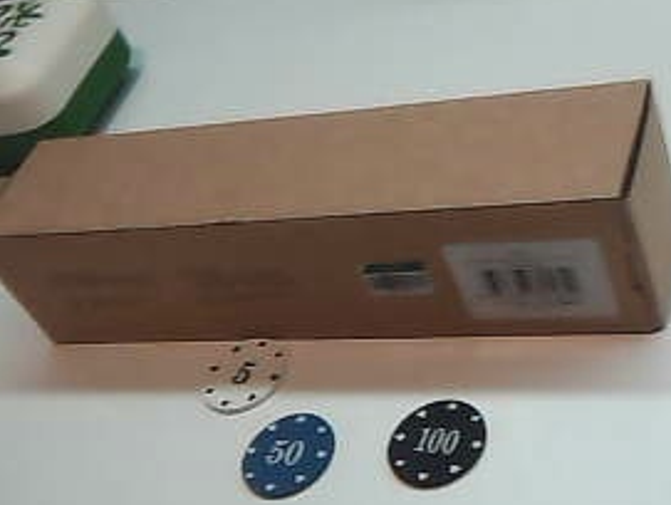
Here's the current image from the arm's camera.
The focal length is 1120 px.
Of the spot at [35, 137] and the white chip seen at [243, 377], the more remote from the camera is the spot at [35, 137].
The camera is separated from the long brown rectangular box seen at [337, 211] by 420 millimeters.
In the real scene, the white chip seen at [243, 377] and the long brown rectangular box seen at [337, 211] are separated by 96 millimeters, point to point.
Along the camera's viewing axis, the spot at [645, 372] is 394 millimeters out.
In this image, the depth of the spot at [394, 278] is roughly 433 millimeters.
